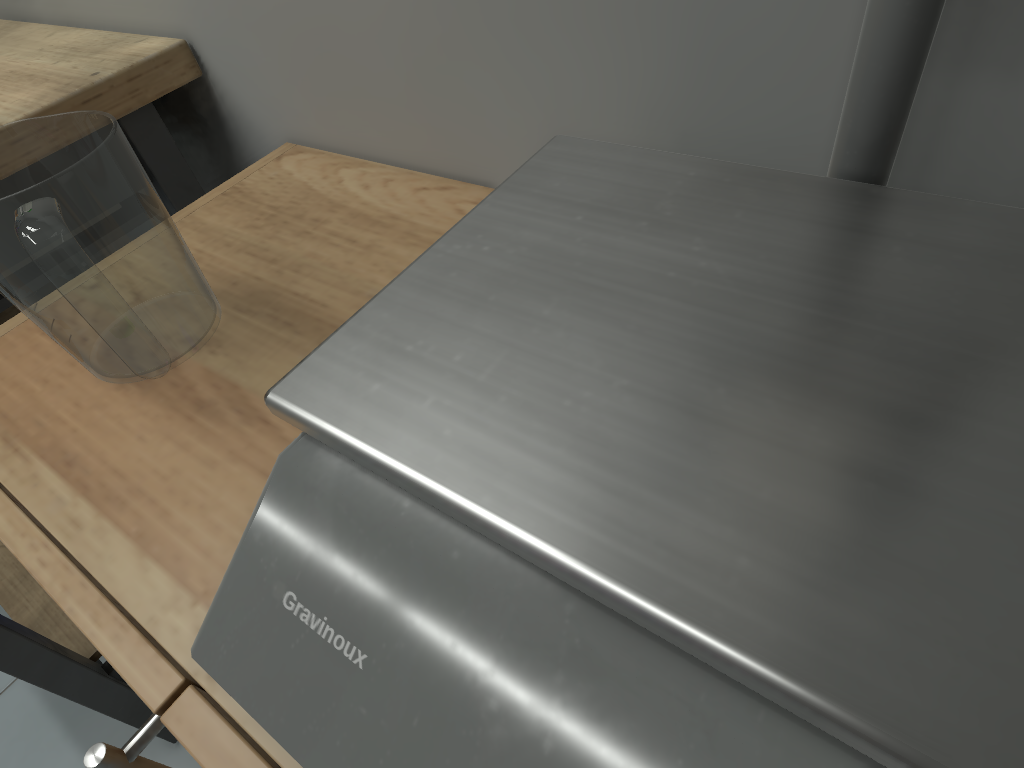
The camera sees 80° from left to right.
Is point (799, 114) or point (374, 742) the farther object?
point (799, 114)

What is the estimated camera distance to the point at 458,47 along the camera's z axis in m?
0.45

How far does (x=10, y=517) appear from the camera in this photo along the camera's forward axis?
1.205 ft

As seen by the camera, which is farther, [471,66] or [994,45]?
[471,66]

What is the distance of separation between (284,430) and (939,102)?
40.0cm

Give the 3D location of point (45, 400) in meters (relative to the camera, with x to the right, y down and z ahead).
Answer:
(-0.332, 0.012, 0.434)

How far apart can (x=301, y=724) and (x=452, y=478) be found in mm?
105

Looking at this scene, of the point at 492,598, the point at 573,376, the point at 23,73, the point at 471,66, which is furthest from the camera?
the point at 23,73

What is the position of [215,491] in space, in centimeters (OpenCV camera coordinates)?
(-17.2, 6.2, 35.3)

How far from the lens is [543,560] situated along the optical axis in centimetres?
18.2

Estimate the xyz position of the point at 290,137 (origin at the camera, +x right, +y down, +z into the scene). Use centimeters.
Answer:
(-24.1, -26.8, 66.3)

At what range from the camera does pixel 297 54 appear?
1.849 ft

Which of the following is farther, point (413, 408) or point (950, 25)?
point (950, 25)

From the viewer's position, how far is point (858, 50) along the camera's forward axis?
0.26 metres

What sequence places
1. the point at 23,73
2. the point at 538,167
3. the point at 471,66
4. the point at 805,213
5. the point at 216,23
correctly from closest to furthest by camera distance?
the point at 805,213, the point at 538,167, the point at 471,66, the point at 216,23, the point at 23,73

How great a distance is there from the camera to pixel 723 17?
0.34m

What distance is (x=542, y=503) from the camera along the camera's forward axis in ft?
0.63

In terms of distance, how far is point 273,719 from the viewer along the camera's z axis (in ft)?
0.73

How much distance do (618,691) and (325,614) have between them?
110mm

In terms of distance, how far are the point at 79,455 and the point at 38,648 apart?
0.59 metres

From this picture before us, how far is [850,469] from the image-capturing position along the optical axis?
18.2cm

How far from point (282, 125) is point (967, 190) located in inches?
24.27

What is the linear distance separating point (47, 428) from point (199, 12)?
17.42 inches
